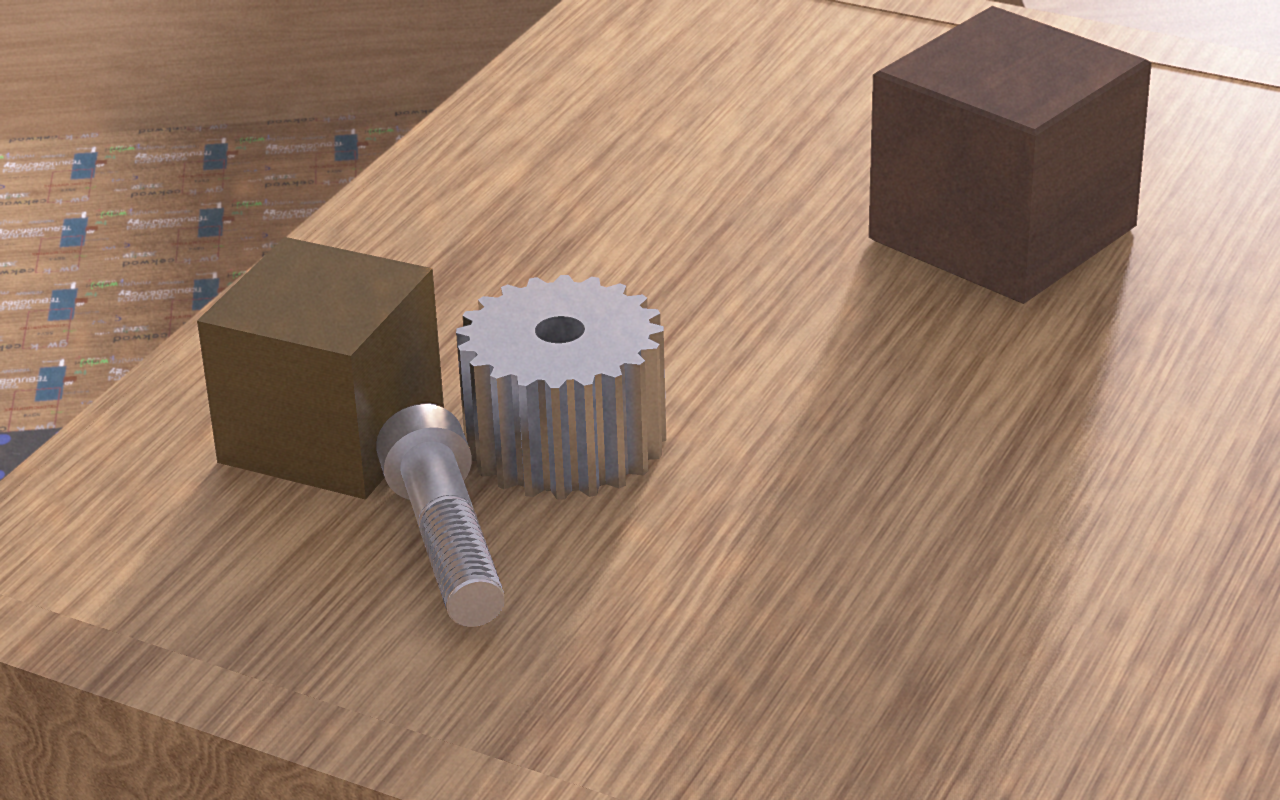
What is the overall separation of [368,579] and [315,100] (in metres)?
2.879

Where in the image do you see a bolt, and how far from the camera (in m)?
[442,507], 0.444 m

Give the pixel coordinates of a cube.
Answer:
(318, 362)

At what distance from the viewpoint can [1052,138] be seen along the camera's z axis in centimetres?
49.7

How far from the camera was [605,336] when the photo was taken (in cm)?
46.5

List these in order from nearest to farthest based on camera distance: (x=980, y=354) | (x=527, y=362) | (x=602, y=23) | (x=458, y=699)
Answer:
(x=458, y=699) < (x=527, y=362) < (x=980, y=354) < (x=602, y=23)

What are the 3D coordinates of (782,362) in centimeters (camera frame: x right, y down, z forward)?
(2.7, -0.7, 49.9)

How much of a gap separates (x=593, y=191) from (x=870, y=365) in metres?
0.086

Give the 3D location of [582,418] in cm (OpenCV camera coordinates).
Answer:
(-1.0, 0.3, 45.7)

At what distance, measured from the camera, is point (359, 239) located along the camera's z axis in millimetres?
540

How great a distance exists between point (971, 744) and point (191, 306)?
2.588 meters

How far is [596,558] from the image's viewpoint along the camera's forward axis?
0.451 metres

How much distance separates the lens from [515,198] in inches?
21.75

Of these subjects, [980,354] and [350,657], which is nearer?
[350,657]

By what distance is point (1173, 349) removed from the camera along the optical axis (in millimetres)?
499

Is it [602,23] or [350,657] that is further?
[602,23]

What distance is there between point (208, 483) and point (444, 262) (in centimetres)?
8.2

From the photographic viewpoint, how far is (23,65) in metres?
3.212

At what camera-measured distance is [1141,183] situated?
1.807ft
